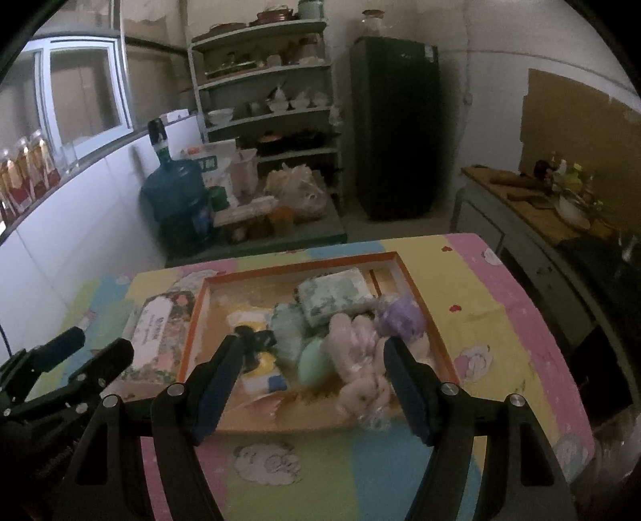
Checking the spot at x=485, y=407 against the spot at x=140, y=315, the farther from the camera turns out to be the spot at x=140, y=315.
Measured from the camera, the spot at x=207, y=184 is 111.2 centimetres away.
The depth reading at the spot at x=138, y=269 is 75.0 centimetres.
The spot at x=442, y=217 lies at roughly 194.7 centimetres from the camera.
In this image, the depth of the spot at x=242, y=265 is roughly 41.8 centimetres.
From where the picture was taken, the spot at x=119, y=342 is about 11.2 centimetres away.
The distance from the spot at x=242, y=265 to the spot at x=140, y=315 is 19.7 centimetres.
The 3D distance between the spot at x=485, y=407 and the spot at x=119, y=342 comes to 18.7 centimetres.
